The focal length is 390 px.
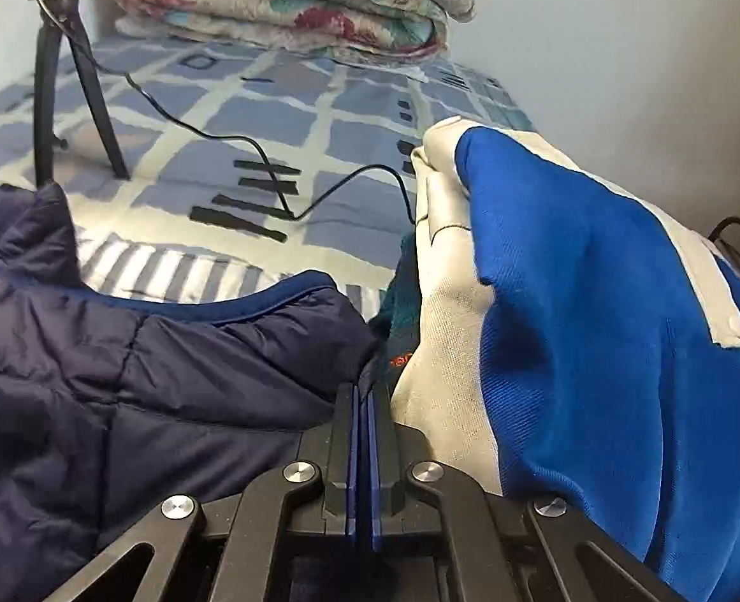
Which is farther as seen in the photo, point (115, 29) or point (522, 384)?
point (115, 29)

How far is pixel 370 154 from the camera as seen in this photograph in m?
0.421

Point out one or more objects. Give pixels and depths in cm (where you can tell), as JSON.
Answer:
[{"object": "jacket", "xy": [52, 379], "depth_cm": 11.7}, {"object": "tripod", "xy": [46, 92]}]

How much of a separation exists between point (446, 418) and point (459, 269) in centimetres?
4.9

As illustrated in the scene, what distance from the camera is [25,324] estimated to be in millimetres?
128

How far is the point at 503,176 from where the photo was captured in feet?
0.386

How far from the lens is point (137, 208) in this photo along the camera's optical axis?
0.869ft

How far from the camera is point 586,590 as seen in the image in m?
0.042

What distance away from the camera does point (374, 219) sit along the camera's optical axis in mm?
335

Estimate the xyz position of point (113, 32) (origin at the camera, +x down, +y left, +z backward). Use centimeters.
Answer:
(-59.1, 56.4, -57.8)

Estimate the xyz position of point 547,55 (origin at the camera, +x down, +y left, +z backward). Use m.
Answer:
(-0.772, -0.568, -0.977)

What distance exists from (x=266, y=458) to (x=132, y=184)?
0.270m

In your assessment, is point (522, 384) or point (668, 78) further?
point (668, 78)

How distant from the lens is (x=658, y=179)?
3.991ft

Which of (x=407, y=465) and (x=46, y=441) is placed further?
(x=46, y=441)

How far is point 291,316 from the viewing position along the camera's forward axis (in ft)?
0.544

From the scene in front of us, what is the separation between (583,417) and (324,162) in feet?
1.152

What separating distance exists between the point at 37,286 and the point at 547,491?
224 millimetres
